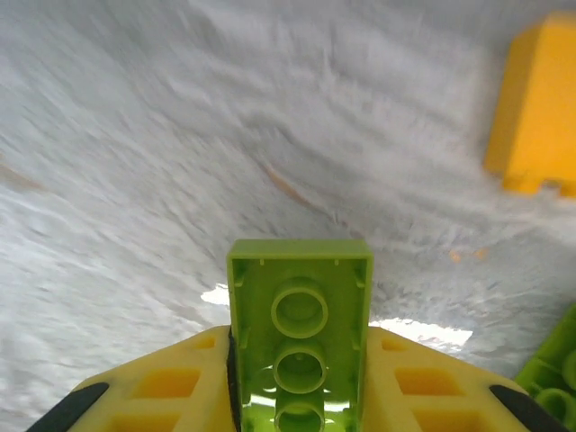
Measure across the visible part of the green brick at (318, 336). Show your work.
Physical size ≈ 3.0 cm
Edges: (233, 336), (365, 336)
Size in the image = 365 - 233 = 132 px
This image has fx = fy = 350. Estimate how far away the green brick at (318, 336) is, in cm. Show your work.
Depth = focal length × physical size / size in the image = 350 × 3.0 / 132 = 8.0 cm
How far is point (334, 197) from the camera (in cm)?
11.1
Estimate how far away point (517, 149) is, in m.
0.089
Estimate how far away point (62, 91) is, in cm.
11.2
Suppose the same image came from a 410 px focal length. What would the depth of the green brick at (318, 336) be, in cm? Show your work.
Depth = focal length × physical size / size in the image = 410 × 3.0 / 132 = 9.3 cm
